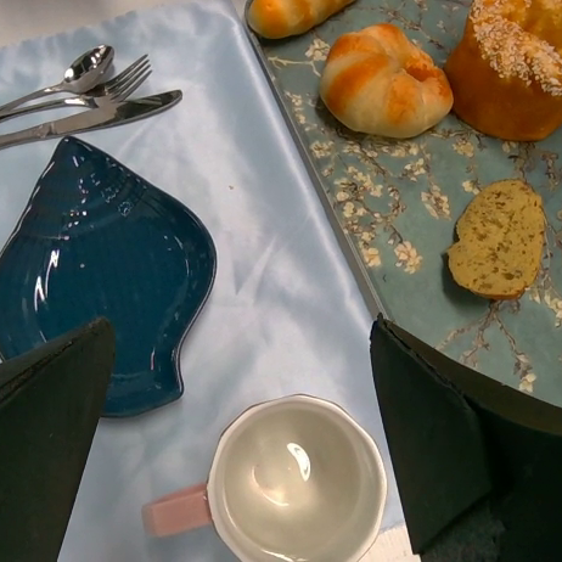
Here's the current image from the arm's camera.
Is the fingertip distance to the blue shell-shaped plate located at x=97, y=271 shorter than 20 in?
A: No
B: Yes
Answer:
B
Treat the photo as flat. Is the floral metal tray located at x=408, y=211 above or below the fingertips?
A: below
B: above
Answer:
B
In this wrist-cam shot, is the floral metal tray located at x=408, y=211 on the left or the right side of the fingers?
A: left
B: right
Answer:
B
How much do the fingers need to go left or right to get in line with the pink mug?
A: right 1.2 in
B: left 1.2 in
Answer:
A
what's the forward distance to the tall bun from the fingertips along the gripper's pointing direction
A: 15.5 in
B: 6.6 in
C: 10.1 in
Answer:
C
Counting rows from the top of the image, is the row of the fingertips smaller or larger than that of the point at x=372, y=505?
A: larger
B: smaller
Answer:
B
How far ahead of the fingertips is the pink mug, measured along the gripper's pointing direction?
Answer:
0.6 in
